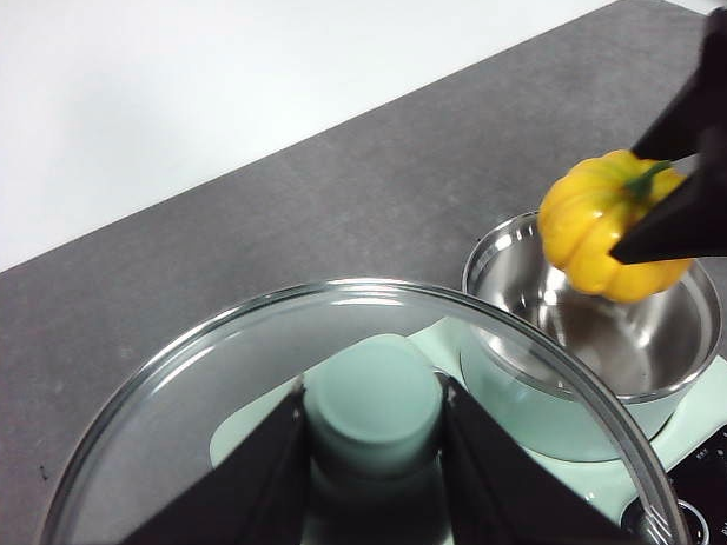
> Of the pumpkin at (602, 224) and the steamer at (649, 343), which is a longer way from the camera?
the steamer
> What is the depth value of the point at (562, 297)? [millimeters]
398 mm
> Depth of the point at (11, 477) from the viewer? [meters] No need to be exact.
0.45 m
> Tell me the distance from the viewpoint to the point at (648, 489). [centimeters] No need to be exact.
14 cm
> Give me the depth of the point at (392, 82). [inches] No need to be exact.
29 in
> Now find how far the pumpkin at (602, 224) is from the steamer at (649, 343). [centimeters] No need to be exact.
17 cm
